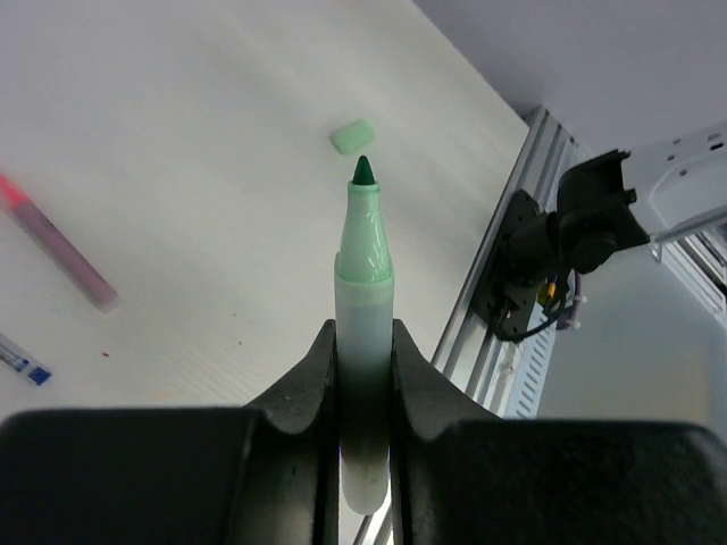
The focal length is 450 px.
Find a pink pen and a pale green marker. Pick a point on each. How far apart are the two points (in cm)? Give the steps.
Pink pen: pixel (26, 212), depth ≈ 26.3 cm
Pale green marker: pixel (361, 267), depth ≈ 9.9 cm
Offset across the image ≈ 20.7 cm
Depth offset = 26.3 - 9.9 = 16.4 cm
Straight-line distance = √(offset across the image² + depth offset²) = √(20.7² + 16.4²) = 26.4 cm
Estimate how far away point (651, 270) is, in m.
0.690
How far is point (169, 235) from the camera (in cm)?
30.9
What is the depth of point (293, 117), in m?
0.405
